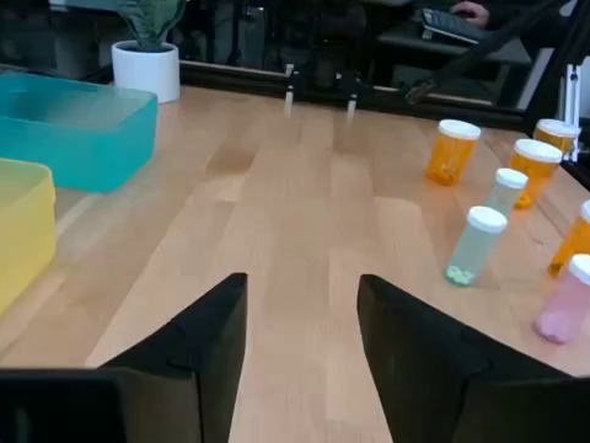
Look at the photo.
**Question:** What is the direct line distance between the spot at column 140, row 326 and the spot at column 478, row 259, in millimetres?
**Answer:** approx 253 millimetres

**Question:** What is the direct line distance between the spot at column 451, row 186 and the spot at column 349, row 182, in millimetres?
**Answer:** approx 127 millimetres

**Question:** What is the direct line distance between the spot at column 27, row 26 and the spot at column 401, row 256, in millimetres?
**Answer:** approx 3361 millimetres

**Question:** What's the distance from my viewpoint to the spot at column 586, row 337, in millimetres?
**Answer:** Roughly 301 millimetres from the viewpoint.

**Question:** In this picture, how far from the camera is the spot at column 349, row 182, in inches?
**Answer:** Close to 18.0 inches.

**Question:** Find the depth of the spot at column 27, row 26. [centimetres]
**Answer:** Estimated at 267.2 centimetres.

